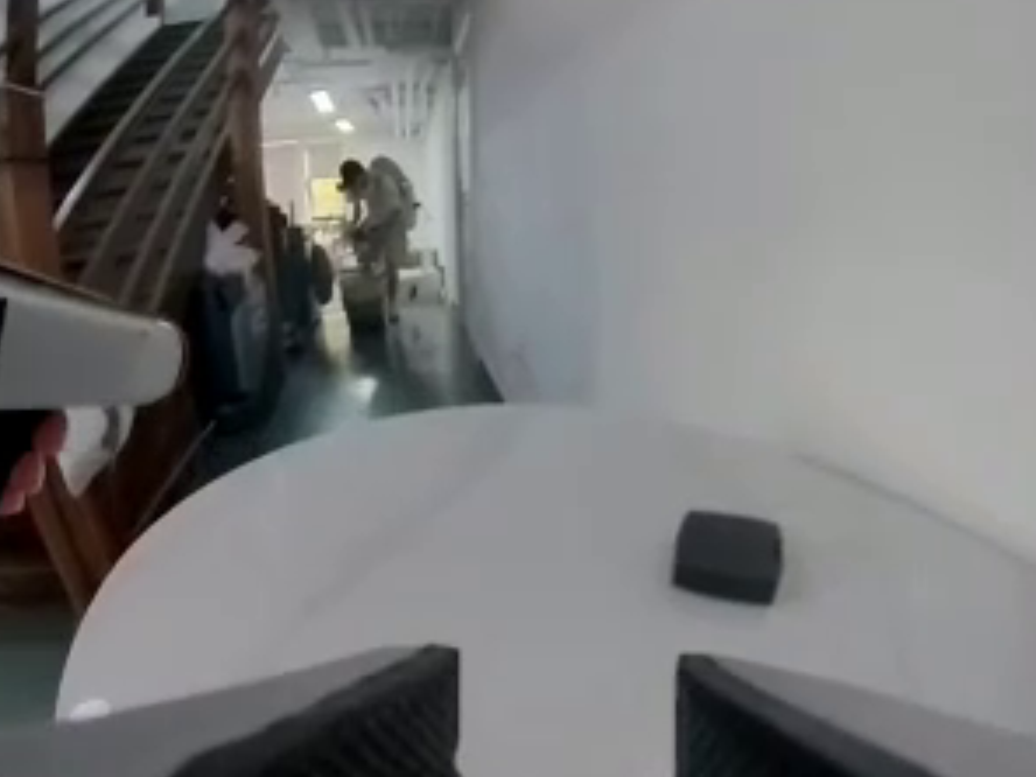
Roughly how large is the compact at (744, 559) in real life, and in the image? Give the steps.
Physical size ~ 6.4 cm
Edge pixels: (677, 550), (781, 565)
Size in the image = sqrt((781 - 677)**2 + (565 - 550)**2) = 105 px
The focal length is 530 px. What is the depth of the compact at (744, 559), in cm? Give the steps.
Distance = focal length * physical size / size in the image = 530 * 6.4 / 105 = 32.3 cm
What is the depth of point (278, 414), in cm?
235.4
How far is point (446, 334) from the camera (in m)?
3.263
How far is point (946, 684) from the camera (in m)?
0.224
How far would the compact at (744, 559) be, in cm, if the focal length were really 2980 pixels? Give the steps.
Distance = focal length * physical size / size in the image = 2980 * 6.4 / 105 = 181.6 cm
